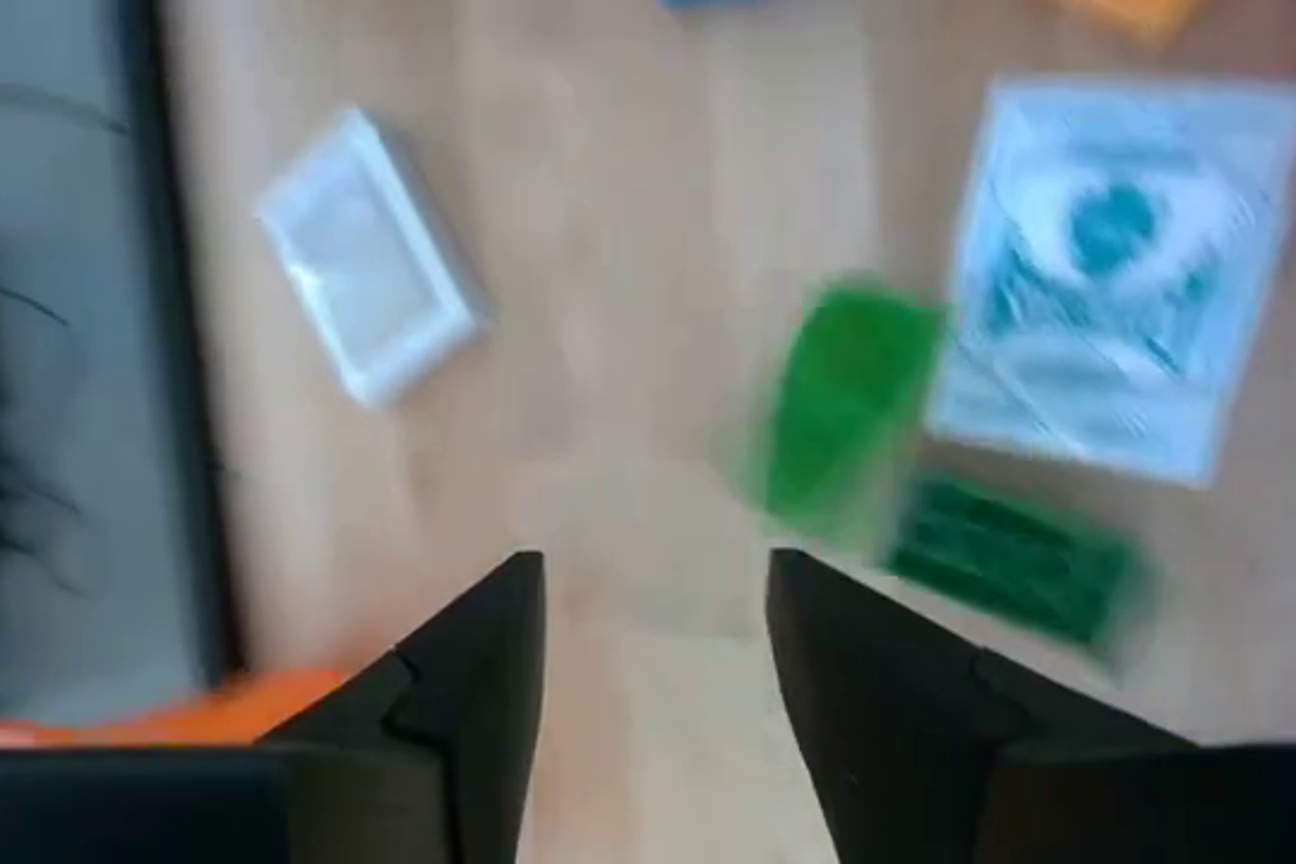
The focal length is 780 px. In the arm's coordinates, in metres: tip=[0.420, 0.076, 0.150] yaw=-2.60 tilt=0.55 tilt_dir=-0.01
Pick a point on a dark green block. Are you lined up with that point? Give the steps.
Dark green block: pixel (1004, 558)
Spot straight below the gripper: (836, 469)
Gap right in the image ≈ 0.047 m
Gap up in the image ≈ -0.019 m
Image right, in the arm's axes = (cos(yaw), sin(yaw)) = (cos(-2.60), sin(-2.60)) = (-0.857, -0.516)
Image up, in the arm's axes = (-sin(yaw), cos(yaw)) = (0.516, -0.857)
Move = gap right × image right + gap up × image up = 0.047 × (-0.857, -0.516) + (-0.019) × (0.516, -0.857) = (-0.050, -0.008) m
New position = tip + move = (0.420, 0.076) + (-0.050, -0.008) = (0.370, 0.068) m
Length of the move = √((-0.050)² + (-0.008)²) = 0.051 m
Lined up (within 0.02 m)? 0.051 ≥ 0.02, so no
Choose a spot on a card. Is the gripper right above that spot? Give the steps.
Card: pixel (1112, 267)
Spot straight below the gripper: (836, 469)
Gap right in the image ≈ 0.068 m
Gap up in the image ≈ 0.056 m
Image right, in the arm's axes = (cos(yaw), sin(yaw)) = (cos(-2.60), sin(-2.60)) = (-0.857, -0.516)
Image up, in the arm's axes = (-sin(yaw), cos(yaw)) = (0.516, -0.857)
Move = gap right × image right + gap up × image up = 0.068 × (-0.857, -0.516) + 0.056 × (0.516, -0.857) = (-0.029, -0.083) m
New position = tip + move = (0.420, 0.076) + (-0.029, -0.083) = (0.391, -0.007) m
Length of the move = √((-0.029)² + (-0.083)²) = 0.088 m
Lined up (within 0.02 m)? 0.088 ≥ 0.02, so no
